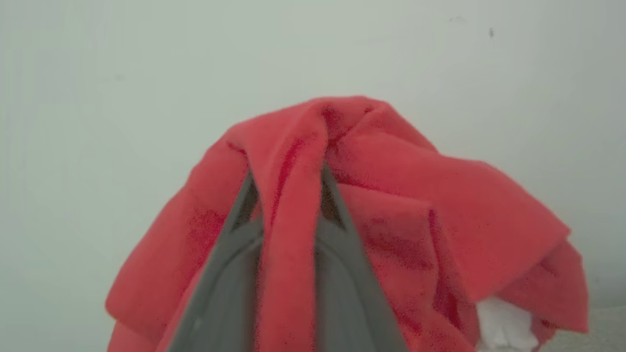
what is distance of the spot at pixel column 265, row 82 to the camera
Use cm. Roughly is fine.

approx. 41cm

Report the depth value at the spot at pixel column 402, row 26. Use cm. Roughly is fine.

approx. 39cm

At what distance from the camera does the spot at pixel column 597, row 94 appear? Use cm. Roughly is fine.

approx. 43cm

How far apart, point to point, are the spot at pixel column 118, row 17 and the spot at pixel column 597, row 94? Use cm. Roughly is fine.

approx. 48cm

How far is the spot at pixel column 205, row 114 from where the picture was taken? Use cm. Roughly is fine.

approx. 42cm

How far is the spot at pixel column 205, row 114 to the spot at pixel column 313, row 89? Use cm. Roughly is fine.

approx. 11cm

